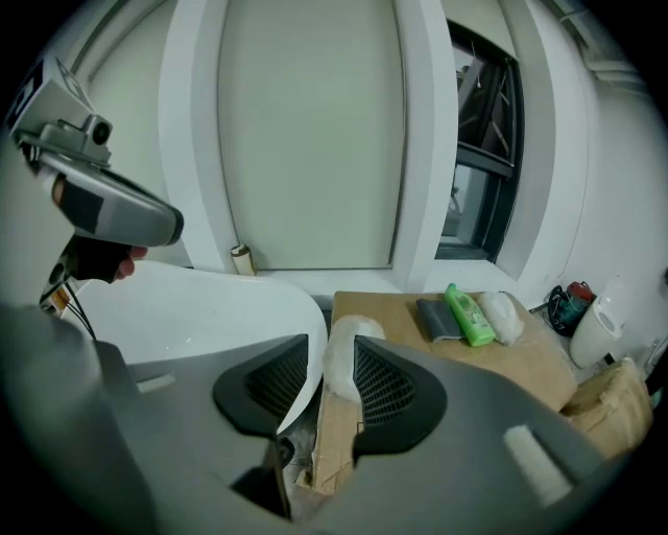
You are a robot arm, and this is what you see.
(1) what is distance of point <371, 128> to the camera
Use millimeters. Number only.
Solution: 481
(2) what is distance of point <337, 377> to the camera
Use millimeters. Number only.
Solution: 249
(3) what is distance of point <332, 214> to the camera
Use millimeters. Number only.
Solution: 663
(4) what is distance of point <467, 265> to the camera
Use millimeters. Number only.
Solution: 823
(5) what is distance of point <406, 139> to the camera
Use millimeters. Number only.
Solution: 491
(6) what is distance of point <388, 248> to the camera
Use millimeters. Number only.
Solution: 738
